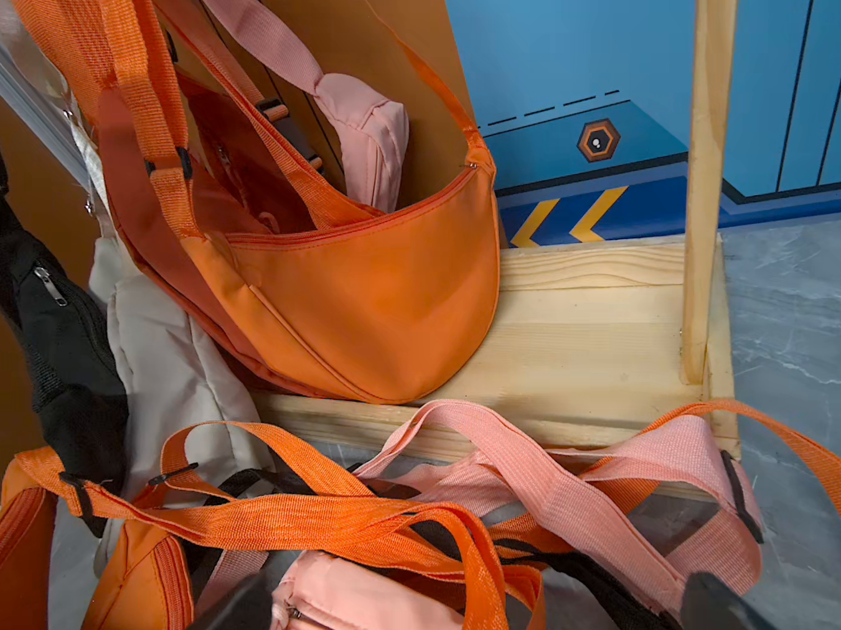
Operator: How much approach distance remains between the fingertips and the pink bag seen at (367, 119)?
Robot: 403 millimeters
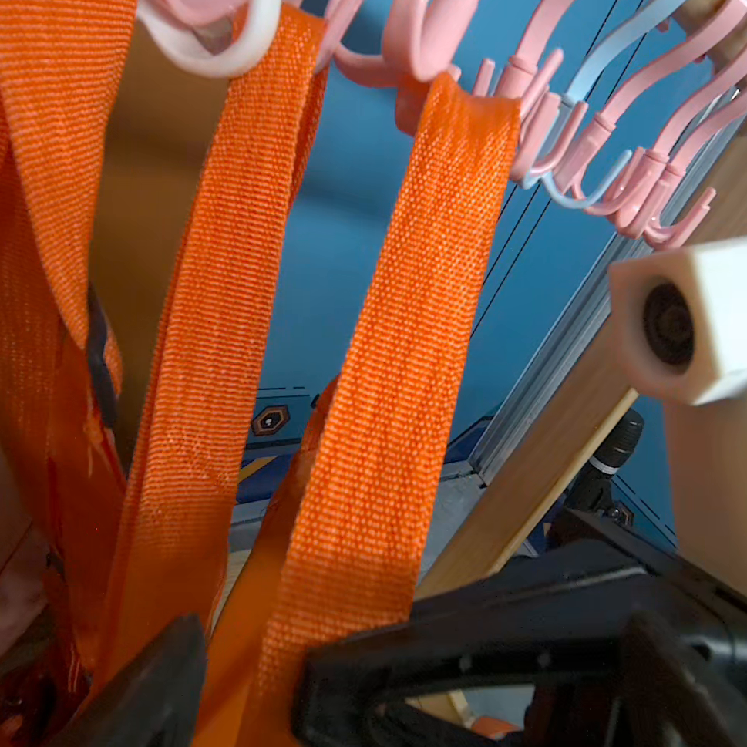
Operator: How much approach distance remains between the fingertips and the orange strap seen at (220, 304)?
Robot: 66 millimeters
